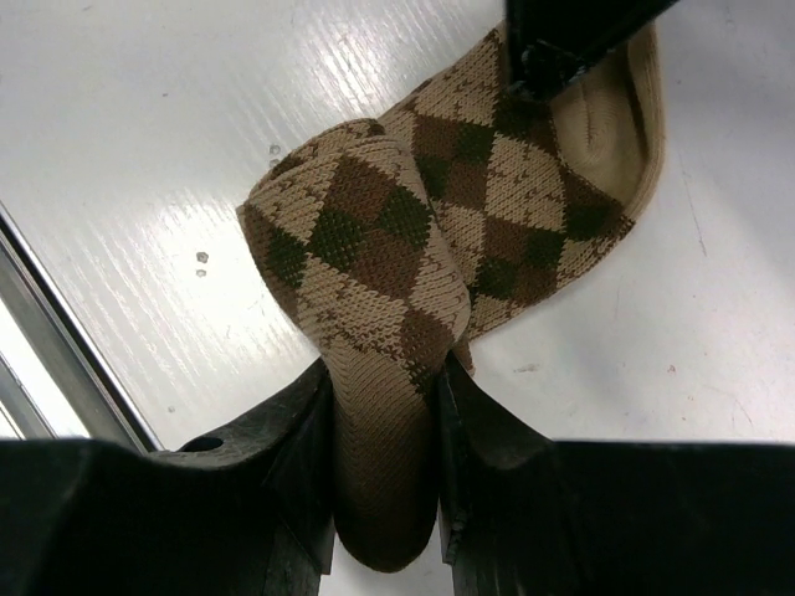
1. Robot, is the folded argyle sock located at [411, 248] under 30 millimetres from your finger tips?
no
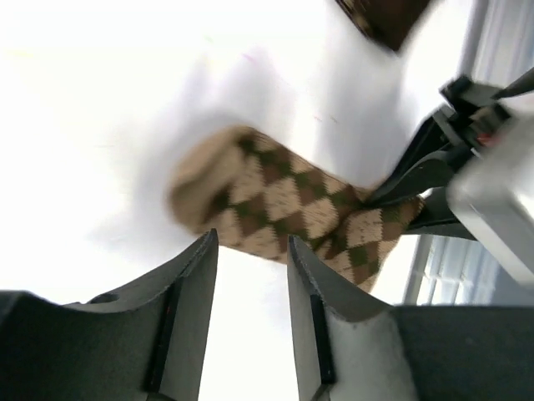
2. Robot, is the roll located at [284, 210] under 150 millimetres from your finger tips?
yes
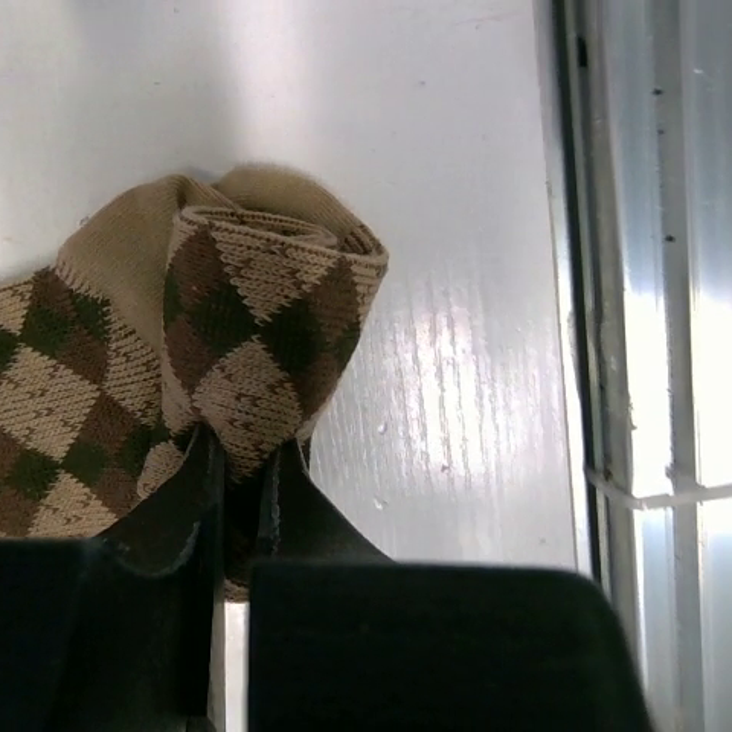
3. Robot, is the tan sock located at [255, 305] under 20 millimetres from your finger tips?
no
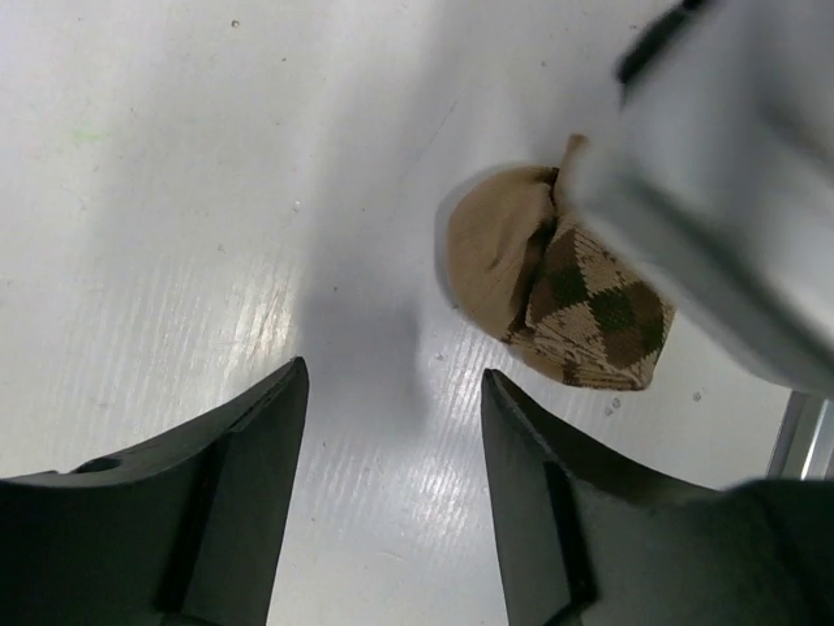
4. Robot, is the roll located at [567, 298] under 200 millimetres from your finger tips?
yes
